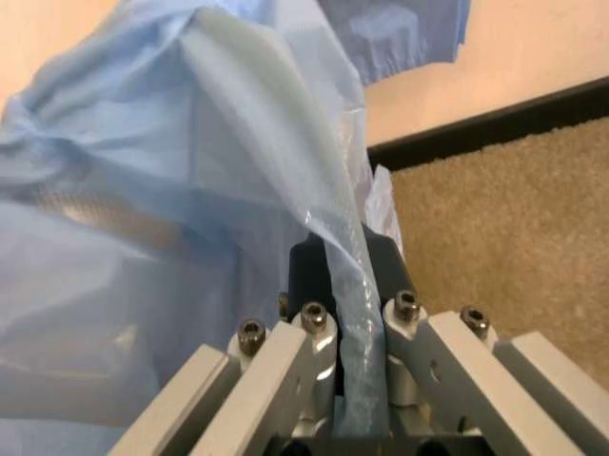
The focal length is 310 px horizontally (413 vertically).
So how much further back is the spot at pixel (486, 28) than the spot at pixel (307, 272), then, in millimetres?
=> 269 millimetres.
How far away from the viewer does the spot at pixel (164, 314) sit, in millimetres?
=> 179 millimetres.
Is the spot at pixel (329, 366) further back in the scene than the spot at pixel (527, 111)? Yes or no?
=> No.
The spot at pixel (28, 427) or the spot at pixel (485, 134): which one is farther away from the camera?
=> The spot at pixel (485, 134).
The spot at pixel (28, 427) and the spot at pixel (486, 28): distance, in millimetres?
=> 503 millimetres.
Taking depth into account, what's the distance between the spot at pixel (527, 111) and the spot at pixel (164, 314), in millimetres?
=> 499 millimetres.
